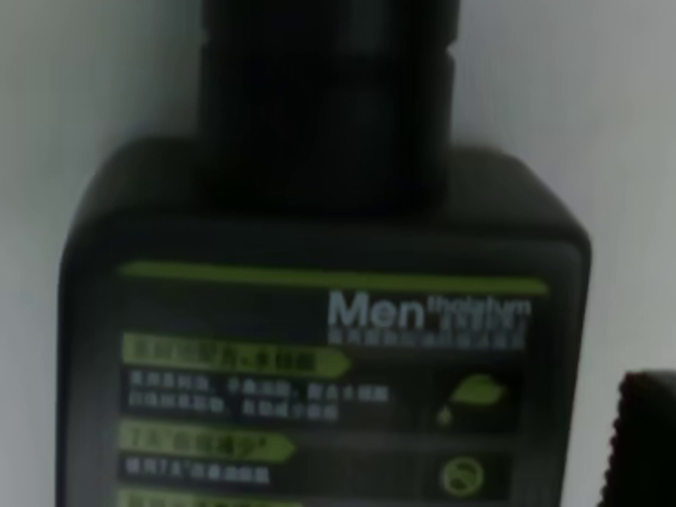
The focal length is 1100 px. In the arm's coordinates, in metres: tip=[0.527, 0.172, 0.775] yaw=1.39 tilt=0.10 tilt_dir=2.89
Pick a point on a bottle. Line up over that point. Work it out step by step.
Bottle: pixel (321, 394)
Where the gripper would land: (248, 370)
Gap right in the image ≈ 0.009 m
Gap up in the image ≈ -0.002 m
Image right, in the arm's axes = (cos(yaw), sin(yaw)) = (cos(1.39), sin(1.39)) = (0.180, 0.984)
Image up, in the arm's axes = (-sin(yaw), cos(yaw)) = (-0.984, 0.180)
Move = gap right × image right + gap up × image up = 0.009 × (0.180, 0.984) + (-0.002) × (-0.984, 0.180) = (0.004, 0.008) m
Goal = tip + move = (0.527, 0.172) + (0.004, 0.008) = (0.531, 0.180) m
Distance to move = √(0.004² + 0.008²) = 0.009 m
Lined up already (within 0.02 m)? 0.009 < 0.02, so yes
